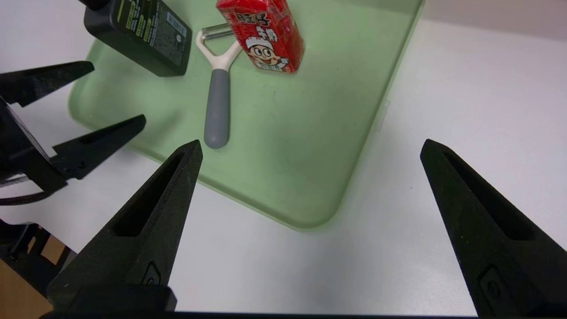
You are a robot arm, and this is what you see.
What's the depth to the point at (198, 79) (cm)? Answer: 32.9
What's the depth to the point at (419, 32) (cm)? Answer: 26.5
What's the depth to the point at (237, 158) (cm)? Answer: 29.6
